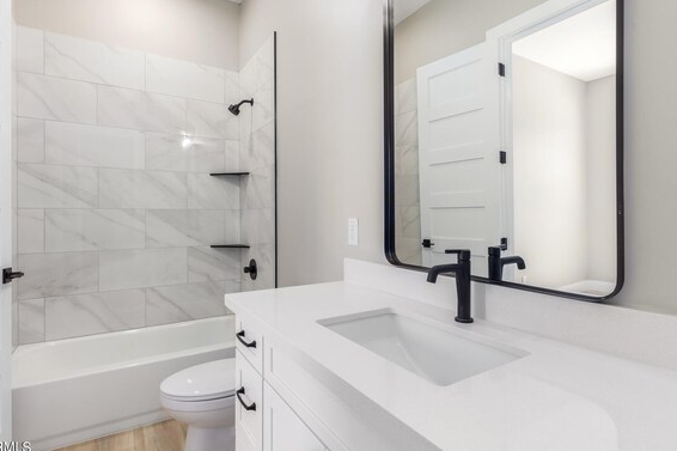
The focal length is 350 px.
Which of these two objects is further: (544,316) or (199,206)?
(199,206)

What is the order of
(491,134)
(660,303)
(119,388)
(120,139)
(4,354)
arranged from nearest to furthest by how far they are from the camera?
(660,303) → (491,134) → (4,354) → (119,388) → (120,139)

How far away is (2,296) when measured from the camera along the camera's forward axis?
1.43m

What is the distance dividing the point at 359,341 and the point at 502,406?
0.53 m

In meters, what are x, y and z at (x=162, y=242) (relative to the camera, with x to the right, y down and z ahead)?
(-1.29, 0.12, 2.55)

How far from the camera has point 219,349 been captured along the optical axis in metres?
2.20

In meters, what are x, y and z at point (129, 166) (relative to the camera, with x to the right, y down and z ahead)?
(-1.46, -0.41, 2.43)

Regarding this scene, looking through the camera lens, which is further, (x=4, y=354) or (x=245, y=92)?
(x=245, y=92)

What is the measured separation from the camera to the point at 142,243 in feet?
8.16

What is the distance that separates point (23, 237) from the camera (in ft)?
6.98

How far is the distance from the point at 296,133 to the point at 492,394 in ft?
5.38

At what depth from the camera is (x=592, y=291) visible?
752 millimetres

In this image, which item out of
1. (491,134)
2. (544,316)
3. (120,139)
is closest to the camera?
(544,316)

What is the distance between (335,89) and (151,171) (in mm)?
1625

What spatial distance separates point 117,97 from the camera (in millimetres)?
2366

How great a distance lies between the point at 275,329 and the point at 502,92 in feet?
2.79

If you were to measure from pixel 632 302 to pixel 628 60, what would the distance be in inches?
18.3

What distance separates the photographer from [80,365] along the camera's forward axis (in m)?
2.23

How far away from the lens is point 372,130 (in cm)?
139

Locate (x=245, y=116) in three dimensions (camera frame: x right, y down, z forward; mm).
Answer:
(-714, -839, 2673)

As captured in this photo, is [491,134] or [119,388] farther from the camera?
[119,388]

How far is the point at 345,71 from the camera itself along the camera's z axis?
1527 millimetres

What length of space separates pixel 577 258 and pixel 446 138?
1.66ft
